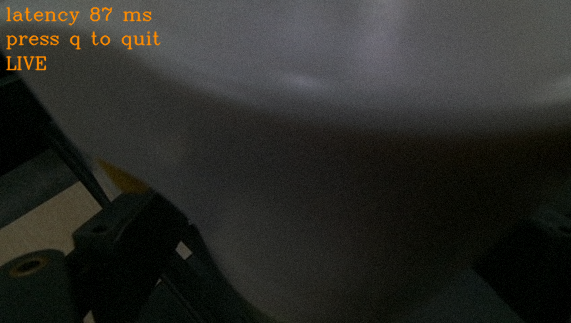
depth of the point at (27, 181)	1.43 m
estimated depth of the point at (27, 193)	1.40 m
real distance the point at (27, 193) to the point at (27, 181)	0.07 m
